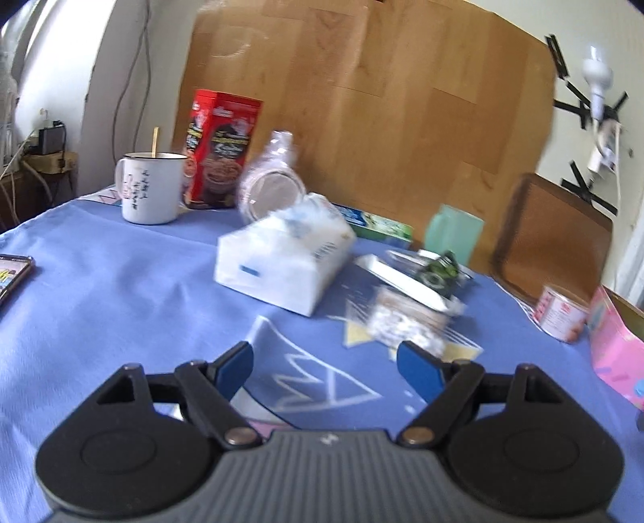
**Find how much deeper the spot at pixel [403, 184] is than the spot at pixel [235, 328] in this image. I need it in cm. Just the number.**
34.7

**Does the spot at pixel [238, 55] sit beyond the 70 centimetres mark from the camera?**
nope

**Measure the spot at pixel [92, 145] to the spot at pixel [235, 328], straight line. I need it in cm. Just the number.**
59.6

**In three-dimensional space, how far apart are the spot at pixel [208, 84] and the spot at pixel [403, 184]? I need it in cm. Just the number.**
44.6

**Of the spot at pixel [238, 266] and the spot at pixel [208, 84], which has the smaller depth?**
spot at pixel [238, 266]

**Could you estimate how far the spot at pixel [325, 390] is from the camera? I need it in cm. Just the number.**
17.3

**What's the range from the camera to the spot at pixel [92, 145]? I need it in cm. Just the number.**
44.5

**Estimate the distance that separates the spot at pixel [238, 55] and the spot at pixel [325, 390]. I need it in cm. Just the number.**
60.4

